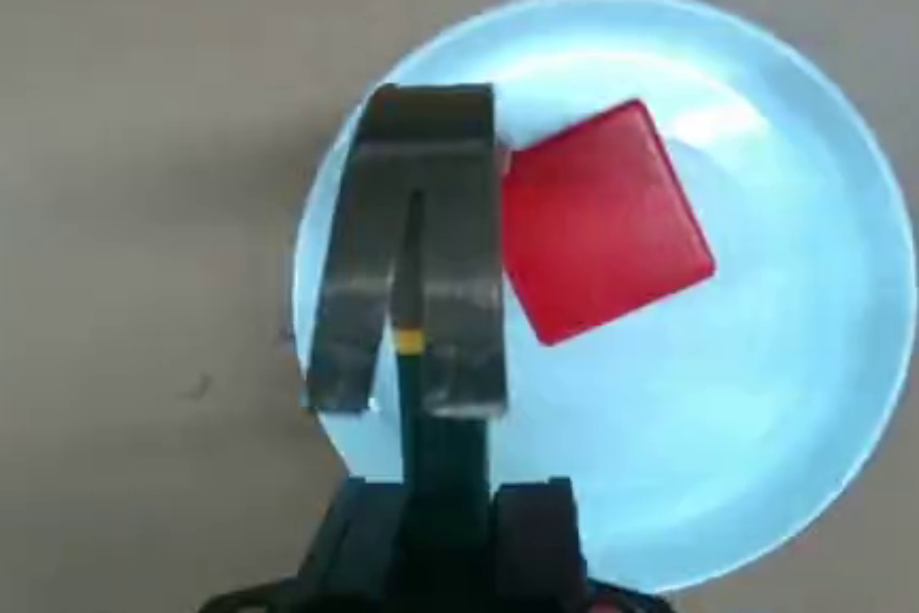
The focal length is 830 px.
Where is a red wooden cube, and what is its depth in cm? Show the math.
Position in the image: (605, 250)
Edge pixels: (553, 135), (631, 312)
Size in pixels = √((631 - 553)² + (312 - 135)²) = 193 px
Real size ≈ 4.9 cm
Depth = focal length × real size / size in pixels = 830 × 4.9 / 193 = 21.1 cm
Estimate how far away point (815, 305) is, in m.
0.25
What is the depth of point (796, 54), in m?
0.23
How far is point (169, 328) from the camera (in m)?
0.28
